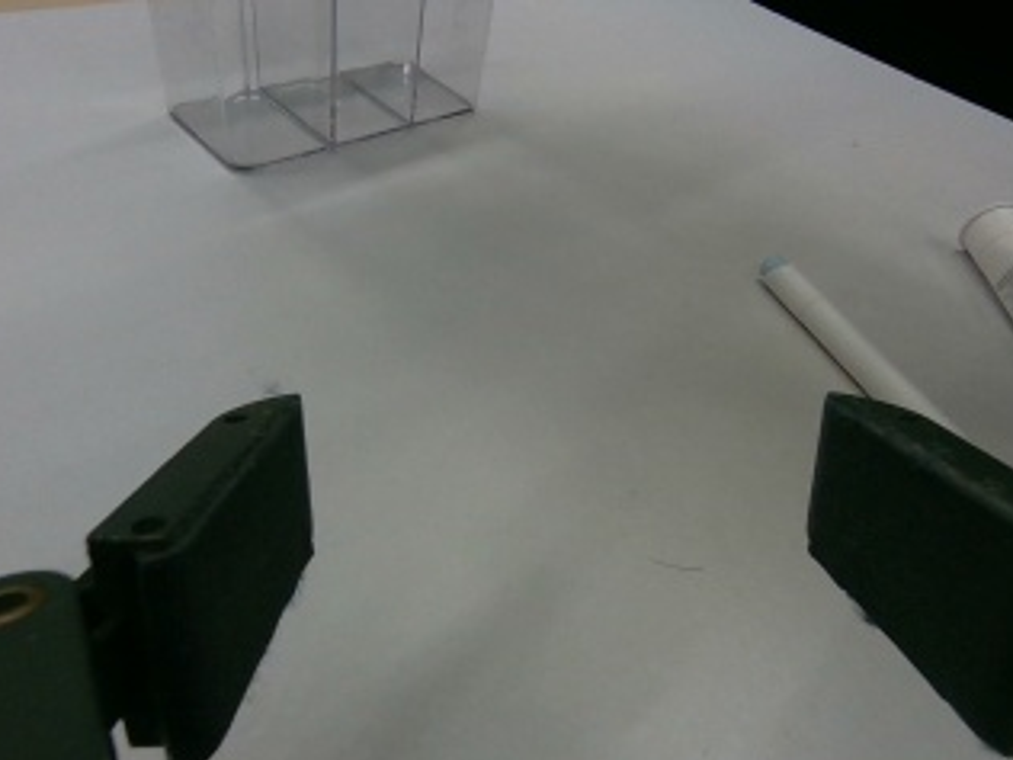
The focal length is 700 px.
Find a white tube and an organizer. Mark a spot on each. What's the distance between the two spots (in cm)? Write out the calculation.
White tube: at (867, 367), depth ~ 23.5 cm
Organizer: at (296, 75), depth ~ 25.2 cm
Gap in the image plane ~ 22.5 cm
Depth gap = 25.2 - 23.5 = 1.7 cm
Straight-line distance = sqrt(gap in the image plane**2 + depth gap**2) = sqrt(22.5**2 + 1.7**2) = 22.6 cm
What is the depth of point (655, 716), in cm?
15.0
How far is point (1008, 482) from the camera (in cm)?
7.2
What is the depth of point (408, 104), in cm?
30.0
